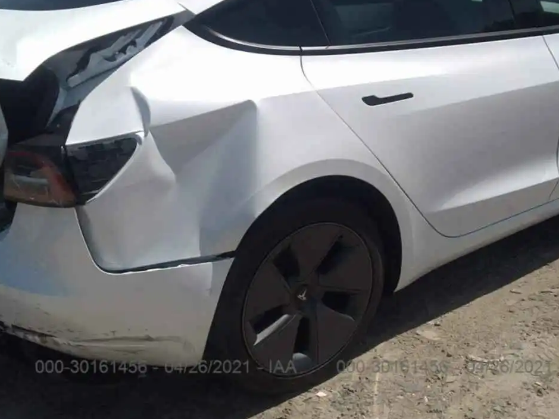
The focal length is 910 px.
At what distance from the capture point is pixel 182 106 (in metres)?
2.73

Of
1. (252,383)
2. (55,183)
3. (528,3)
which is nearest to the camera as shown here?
(55,183)

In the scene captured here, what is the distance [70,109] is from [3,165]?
0.89ft

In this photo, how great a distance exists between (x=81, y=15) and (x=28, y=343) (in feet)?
3.70

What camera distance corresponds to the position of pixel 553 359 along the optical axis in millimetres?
3462

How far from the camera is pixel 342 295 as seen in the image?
10.8 ft

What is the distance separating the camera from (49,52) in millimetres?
2732

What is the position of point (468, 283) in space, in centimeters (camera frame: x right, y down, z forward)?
(84, 33, 402)

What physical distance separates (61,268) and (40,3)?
3.51 ft

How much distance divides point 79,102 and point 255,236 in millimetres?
683

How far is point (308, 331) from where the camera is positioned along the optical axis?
319 cm

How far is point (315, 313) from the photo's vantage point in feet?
10.4

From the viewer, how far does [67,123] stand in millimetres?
2664

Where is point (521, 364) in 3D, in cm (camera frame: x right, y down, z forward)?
(91, 58, 343)

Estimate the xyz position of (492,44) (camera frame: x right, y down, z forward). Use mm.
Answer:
(845, -653, 3538)

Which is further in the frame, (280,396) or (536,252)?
(536,252)

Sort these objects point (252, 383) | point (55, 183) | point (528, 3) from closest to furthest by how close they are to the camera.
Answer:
1. point (55, 183)
2. point (252, 383)
3. point (528, 3)

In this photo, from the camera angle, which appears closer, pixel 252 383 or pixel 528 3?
pixel 252 383

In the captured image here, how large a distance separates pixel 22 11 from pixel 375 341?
181 cm

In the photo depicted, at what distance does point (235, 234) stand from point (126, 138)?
0.45m

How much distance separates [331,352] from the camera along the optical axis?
329 cm

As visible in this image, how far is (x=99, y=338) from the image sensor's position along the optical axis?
2815 millimetres

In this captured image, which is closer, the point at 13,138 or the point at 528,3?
the point at 13,138
